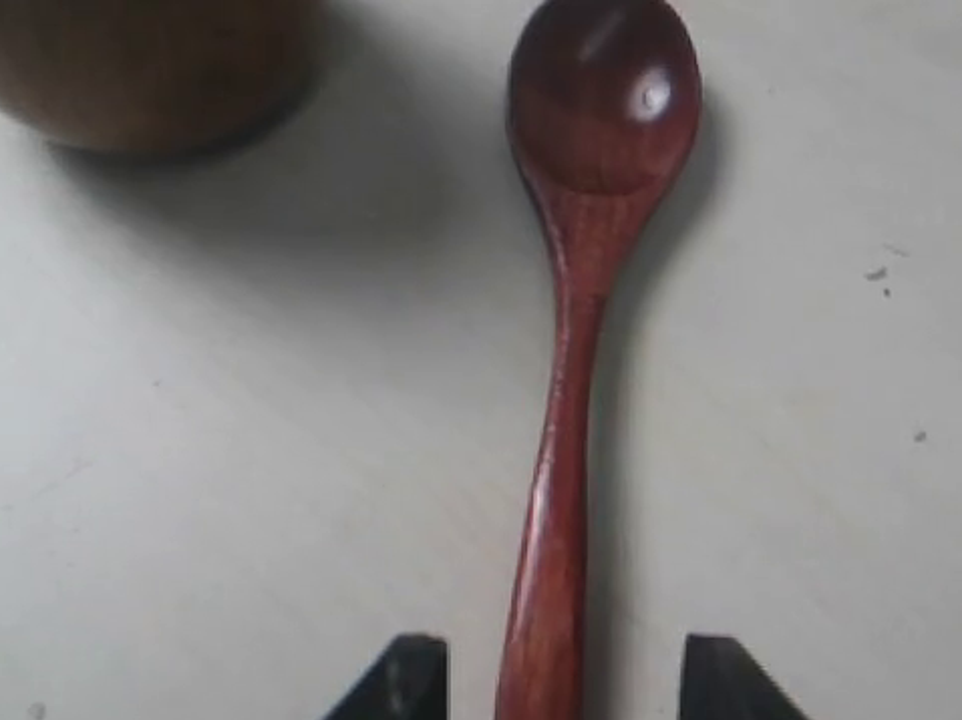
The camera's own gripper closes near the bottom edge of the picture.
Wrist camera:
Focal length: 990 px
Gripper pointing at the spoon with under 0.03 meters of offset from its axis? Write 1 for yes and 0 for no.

0

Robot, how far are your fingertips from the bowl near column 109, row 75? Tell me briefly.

Estimated at 0.130 meters.

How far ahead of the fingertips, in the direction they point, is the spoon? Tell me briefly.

Estimated 0.117 meters.

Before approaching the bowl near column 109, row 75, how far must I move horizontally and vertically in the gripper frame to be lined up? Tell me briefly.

Go 0.076 meters to the left and 0.071 meters up.

